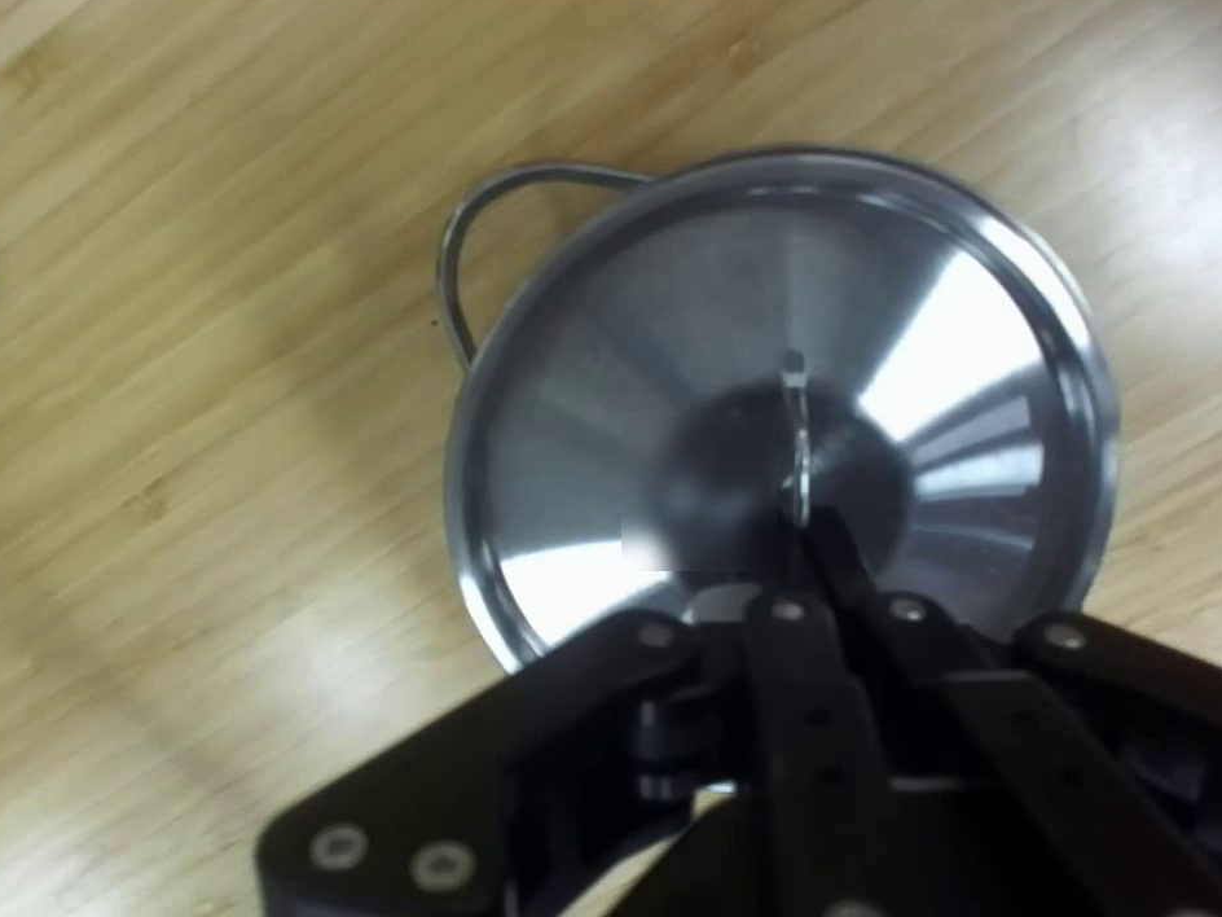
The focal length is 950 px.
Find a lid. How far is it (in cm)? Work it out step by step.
Pixel: (628, 373)
Edges: (453, 422), (1109, 379)
Apparent size = sqrt((1109 - 453)**2 + (422 - 379)**2) = 657 px
Real size ~ 11.4 cm
Depth = focal length * real size / apparent size = 950 * 11.4 / 657 = 16.5 cm
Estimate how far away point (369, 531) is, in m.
0.237
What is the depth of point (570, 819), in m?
0.106
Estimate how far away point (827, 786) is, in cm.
8.6
